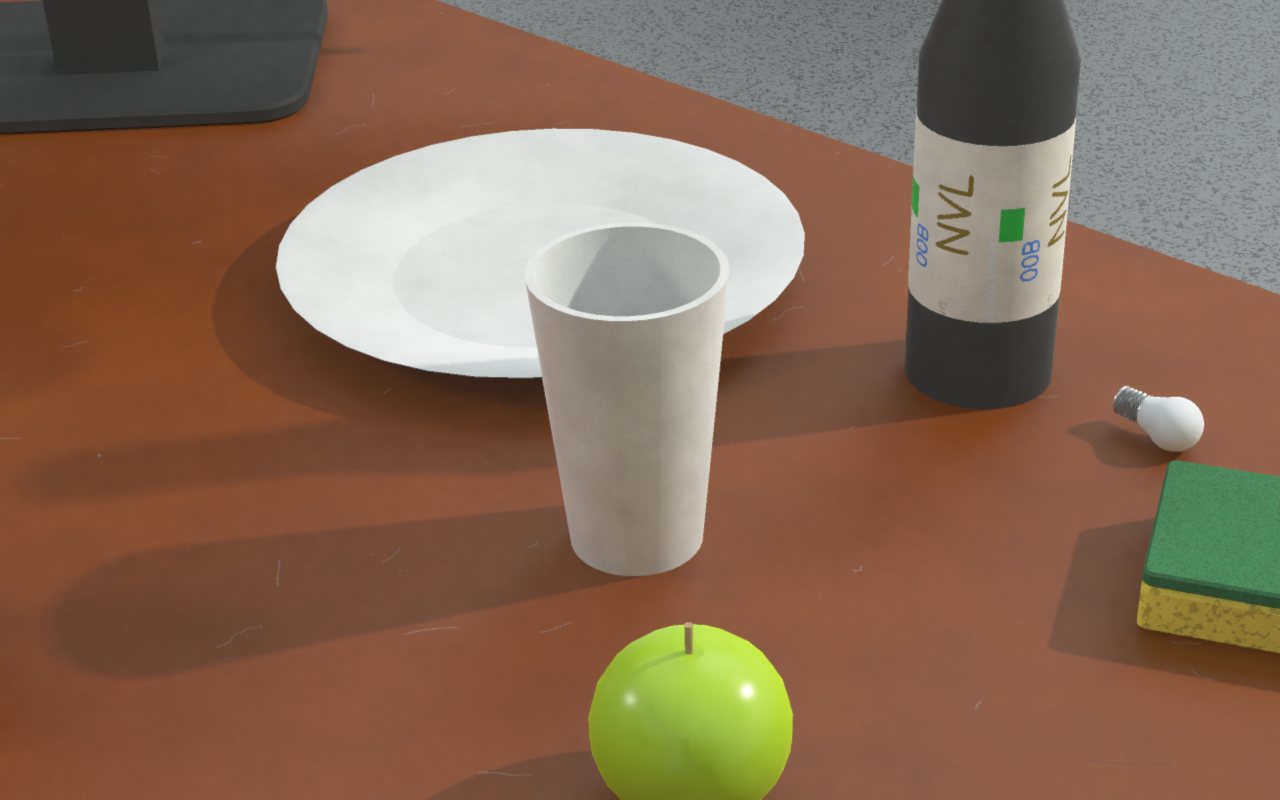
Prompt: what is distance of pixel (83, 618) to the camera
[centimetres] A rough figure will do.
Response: 72 centimeters.

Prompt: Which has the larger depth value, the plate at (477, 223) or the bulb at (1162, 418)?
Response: The plate.

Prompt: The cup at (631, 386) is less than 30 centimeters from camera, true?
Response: Nope.

